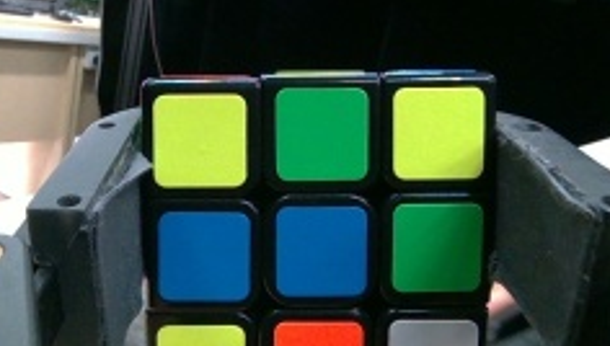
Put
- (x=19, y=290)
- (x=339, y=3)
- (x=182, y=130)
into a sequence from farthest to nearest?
1. (x=339, y=3)
2. (x=182, y=130)
3. (x=19, y=290)

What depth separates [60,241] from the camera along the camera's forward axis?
0.238 feet

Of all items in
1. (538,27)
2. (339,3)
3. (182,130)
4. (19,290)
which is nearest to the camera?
(19,290)

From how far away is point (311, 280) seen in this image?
0.332 ft

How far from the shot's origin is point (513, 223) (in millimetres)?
93

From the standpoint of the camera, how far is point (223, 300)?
10.0 cm

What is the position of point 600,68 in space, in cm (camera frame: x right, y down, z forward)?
(59.5, -21.3, 117.5)

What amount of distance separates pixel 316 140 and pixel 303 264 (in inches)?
0.88

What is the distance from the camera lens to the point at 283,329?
101 millimetres

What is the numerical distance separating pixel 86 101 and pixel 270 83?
2072 mm

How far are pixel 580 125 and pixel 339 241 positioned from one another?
125.4 cm

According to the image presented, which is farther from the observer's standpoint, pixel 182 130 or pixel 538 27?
pixel 538 27

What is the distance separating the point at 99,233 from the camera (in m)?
0.07

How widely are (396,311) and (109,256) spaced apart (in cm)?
5.2

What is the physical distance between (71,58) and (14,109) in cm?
28.3

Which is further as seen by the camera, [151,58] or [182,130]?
[151,58]

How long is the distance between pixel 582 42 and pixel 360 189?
1249 millimetres

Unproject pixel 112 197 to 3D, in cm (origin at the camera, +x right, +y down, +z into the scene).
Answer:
(-2.8, 0.4, 7.9)

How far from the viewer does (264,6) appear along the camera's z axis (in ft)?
5.10

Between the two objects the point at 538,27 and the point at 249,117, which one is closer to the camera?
the point at 249,117

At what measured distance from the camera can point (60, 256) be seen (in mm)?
73

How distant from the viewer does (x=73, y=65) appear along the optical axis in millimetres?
1924

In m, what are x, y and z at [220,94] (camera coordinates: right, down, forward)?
(-0.014, -0.013, 0.093)
